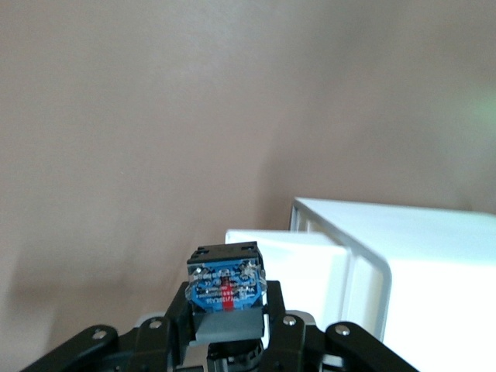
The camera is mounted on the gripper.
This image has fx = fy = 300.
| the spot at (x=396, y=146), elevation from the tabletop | 0.0 inches. |
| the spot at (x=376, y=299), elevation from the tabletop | 9.7 inches. |
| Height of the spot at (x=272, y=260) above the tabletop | 7.3 inches. |
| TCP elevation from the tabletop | 12.7 inches. |
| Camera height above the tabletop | 18.7 inches. |
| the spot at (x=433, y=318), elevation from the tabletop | 10.3 inches. |
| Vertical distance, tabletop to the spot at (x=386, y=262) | 10.0 inches. |
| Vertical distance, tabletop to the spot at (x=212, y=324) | 13.7 inches. |
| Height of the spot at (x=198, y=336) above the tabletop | 13.8 inches. |
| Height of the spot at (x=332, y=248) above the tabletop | 7.7 inches. |
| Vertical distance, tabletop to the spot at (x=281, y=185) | 0.0 inches. |
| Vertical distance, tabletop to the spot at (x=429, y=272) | 10.3 inches. |
